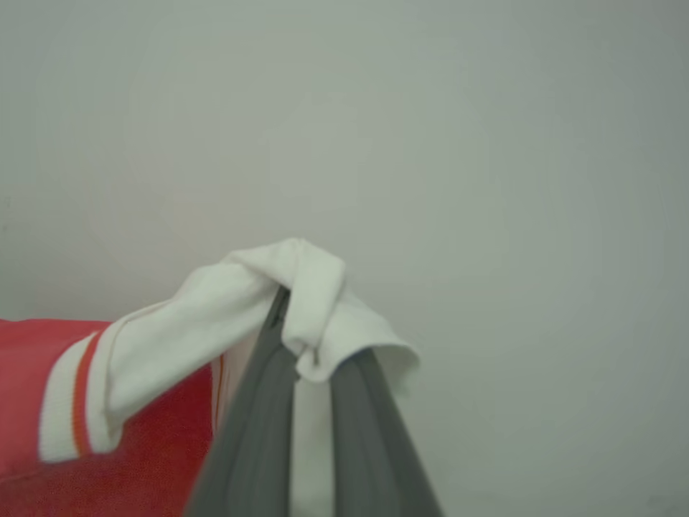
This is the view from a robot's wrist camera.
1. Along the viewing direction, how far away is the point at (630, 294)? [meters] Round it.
0.30 m or so.
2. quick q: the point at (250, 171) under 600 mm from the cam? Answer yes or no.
yes
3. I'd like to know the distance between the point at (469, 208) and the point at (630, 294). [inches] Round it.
I'd say 6 in.
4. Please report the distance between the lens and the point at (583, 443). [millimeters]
About 348 mm from the camera.
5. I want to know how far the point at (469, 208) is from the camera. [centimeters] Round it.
About 29 cm.
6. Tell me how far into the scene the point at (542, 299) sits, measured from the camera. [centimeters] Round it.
Approximately 31 cm.
